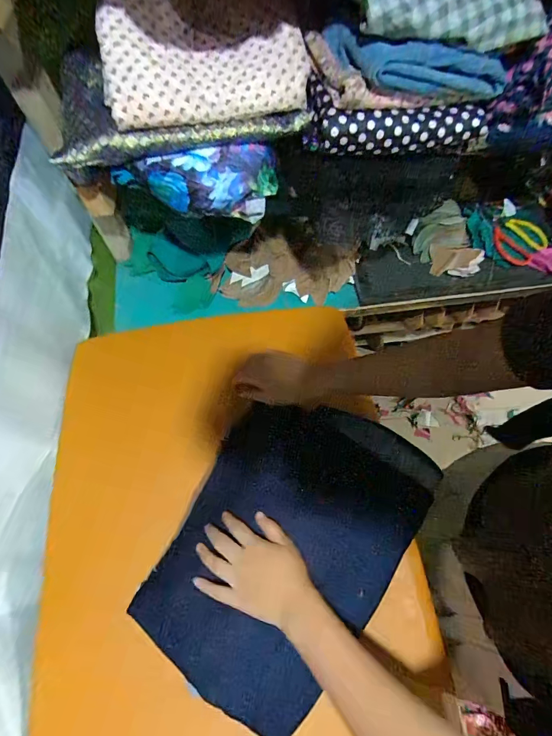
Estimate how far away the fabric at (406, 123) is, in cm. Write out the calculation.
Edges: (309, 108), (485, 141)
Real span ≈ 24.1 cm
Span in the image = √((485 − 309)² + (141 − 108)²) = 179 px
Focal length ≈ 360 px
Distance = focal length × real span ÷ span in the image = 360 × 24.1 ÷ 179 = 48.5 cm
